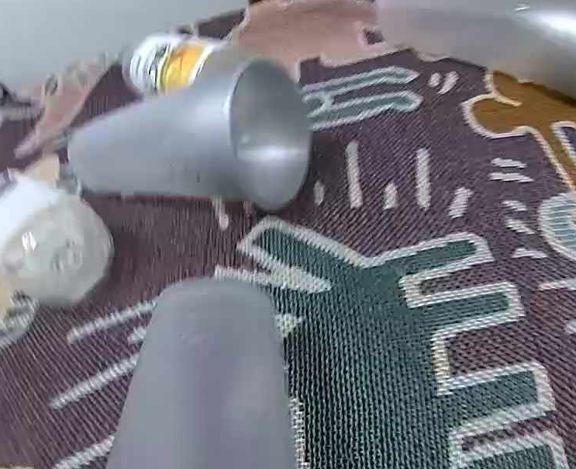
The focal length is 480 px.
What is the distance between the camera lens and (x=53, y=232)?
0.240m

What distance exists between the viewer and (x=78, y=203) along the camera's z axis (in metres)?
0.254

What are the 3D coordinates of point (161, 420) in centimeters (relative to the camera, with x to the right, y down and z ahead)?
(-4.0, 5.8, 13.8)

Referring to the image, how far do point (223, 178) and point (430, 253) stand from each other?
0.112 meters

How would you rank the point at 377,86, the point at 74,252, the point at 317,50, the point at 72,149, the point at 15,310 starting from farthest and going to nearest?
1. the point at 317,50
2. the point at 377,86
3. the point at 72,149
4. the point at 15,310
5. the point at 74,252

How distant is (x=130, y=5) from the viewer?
1.530m

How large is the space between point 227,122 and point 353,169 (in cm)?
9.7

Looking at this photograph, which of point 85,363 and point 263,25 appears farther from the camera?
point 263,25

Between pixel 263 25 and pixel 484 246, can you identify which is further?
pixel 263 25

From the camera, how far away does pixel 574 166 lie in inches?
10.32

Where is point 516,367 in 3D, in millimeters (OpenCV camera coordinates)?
(100, 51, 185)

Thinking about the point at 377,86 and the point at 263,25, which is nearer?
the point at 377,86

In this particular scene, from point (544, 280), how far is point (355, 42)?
295mm

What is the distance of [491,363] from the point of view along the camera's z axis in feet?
0.621

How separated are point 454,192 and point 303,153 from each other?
9.4 centimetres

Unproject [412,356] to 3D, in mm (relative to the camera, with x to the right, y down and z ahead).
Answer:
(56, 51, 201)

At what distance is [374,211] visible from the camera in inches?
10.46

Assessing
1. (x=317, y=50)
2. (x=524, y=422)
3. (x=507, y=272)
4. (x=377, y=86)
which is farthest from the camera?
(x=317, y=50)

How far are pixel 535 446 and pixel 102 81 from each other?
471mm

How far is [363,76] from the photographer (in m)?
0.375

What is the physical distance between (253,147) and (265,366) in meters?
0.140

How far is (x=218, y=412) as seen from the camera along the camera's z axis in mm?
142

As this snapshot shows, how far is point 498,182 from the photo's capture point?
0.264 meters
